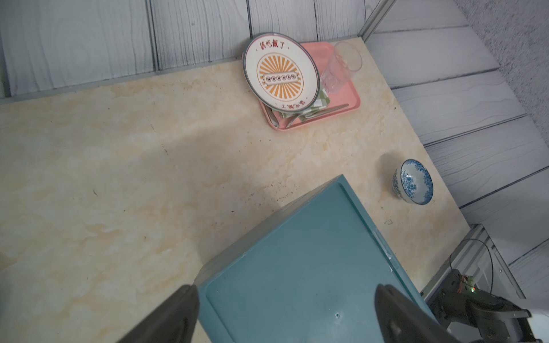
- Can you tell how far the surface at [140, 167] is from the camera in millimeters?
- About 351 millimeters
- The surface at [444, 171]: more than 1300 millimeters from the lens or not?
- No
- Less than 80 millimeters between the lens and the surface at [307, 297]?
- No
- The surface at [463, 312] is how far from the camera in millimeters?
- About 437 millimeters
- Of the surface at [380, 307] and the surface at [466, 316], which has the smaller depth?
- The surface at [380, 307]
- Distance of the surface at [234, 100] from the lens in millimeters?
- About 445 millimeters
